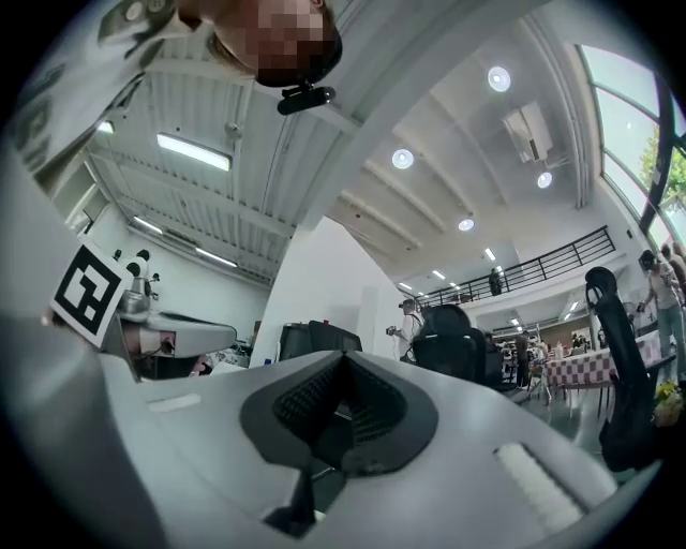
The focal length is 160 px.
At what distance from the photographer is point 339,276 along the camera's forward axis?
2.88 metres

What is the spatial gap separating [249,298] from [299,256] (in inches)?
131.66

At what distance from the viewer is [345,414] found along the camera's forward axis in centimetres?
42.3

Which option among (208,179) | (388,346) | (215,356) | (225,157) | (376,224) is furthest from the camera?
(376,224)

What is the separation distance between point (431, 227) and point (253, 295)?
6.92 meters

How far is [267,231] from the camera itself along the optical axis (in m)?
2.82

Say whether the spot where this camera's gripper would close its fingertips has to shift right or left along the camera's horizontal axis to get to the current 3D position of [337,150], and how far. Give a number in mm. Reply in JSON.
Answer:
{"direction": "left", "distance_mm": 76}

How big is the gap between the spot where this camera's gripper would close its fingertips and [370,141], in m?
1.50

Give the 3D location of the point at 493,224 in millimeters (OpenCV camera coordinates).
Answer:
(5587, -1786, 4720)

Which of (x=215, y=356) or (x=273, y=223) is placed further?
(x=273, y=223)

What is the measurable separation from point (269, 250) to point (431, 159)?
4955mm

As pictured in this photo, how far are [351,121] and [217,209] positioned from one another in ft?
9.34

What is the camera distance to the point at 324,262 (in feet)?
8.60

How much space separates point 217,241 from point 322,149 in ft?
11.56

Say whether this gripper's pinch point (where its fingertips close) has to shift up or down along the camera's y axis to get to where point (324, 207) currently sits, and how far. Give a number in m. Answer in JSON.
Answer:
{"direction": "up", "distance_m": 0.817}

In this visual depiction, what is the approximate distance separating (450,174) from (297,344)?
573.1cm

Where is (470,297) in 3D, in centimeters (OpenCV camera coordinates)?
(451.9, 93.7, 500.5)

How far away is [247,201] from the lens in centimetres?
218.0

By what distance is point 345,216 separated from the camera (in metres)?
6.15

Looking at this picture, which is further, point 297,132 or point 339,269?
point 339,269

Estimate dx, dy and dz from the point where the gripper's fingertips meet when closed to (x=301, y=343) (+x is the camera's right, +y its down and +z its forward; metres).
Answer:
(-0.388, 0.593, 1.249)

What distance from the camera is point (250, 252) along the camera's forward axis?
3626 millimetres

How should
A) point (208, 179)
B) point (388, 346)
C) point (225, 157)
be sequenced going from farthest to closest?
point (388, 346) > point (208, 179) > point (225, 157)

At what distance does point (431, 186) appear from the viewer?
178.85 inches

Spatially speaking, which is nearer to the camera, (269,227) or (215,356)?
(215,356)

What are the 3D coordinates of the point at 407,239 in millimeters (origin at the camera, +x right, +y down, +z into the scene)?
(2696, -1400, 6697)

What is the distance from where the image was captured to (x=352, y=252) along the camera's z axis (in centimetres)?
353.3
